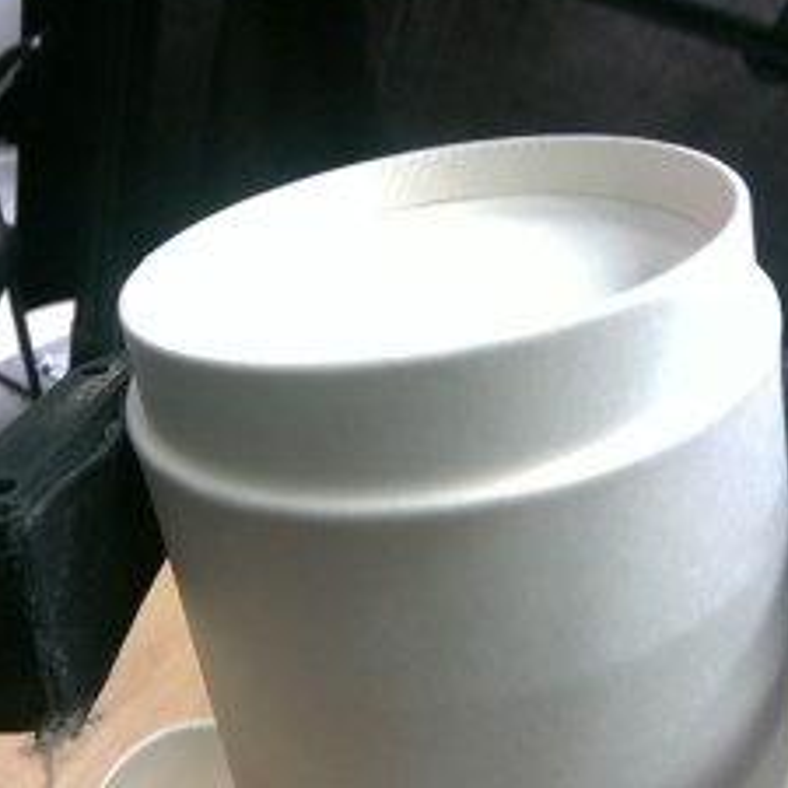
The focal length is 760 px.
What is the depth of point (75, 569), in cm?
7.5
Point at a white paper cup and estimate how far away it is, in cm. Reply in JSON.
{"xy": [453, 401], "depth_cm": 5.9}
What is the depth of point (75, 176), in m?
1.37
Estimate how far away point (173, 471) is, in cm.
7.2
